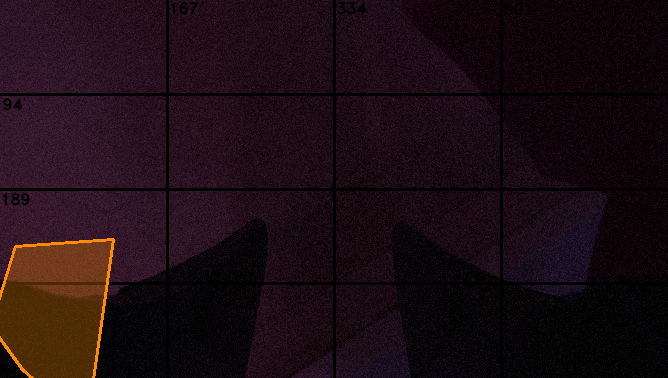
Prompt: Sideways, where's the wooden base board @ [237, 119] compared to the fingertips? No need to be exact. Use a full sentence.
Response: The left-right offset of the wooden base board @ [237, 119] with respect to the end effector is 4cm left.

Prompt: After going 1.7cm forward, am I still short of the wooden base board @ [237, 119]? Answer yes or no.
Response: yes

